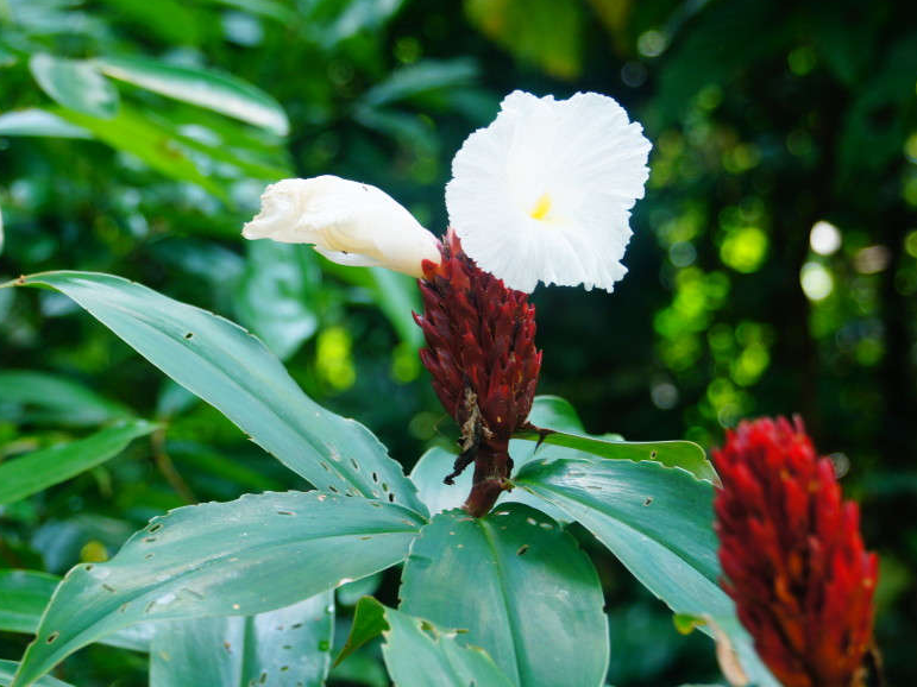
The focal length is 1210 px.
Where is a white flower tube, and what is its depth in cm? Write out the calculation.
Pixel: (343, 222)
Edges: (261, 202), (438, 246)
Size in pixels = √((438 − 261)² + (246 − 202)²) = 182 px
Real size ≈ 7.0 cm
Depth = focal length × real size ÷ size in pixels = 1210 × 7.0 ÷ 182 = 46.5 cm
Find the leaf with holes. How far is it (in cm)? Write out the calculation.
Pixel: (242, 385)
Edges: (48, 272), (421, 509)
Size in pixels = √((421 − 48)² + (509 − 272)²) = 442 px
Real size ≈ 16.4 cm
Depth = focal length × real size ÷ size in pixels = 1210 × 16.4 ÷ 442 = 44.9 cm
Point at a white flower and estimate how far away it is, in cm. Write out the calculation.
Pixel: (548, 191)
Edges: (481, 268), (622, 109)
Size in pixels = √((622 − 481)² + (268 − 109)²) = 213 px
Real size ≈ 7.7 cm
Depth = focal length × real size ÷ size in pixels = 1210 × 7.7 ÷ 213 = 43.7 cm
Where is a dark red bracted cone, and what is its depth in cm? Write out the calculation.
Pixel: (479, 365)
Edges: (452, 231), (491, 505)
Size in pixels = √((491 − 452)² + (505 − 231)²) = 277 px
Real size ≈ 10.3 cm
Depth = focal length × real size ÷ size in pixels = 1210 × 10.3 ÷ 277 = 45.0 cm
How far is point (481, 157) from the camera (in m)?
0.427
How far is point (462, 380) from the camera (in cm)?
44.9
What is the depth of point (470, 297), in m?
0.459
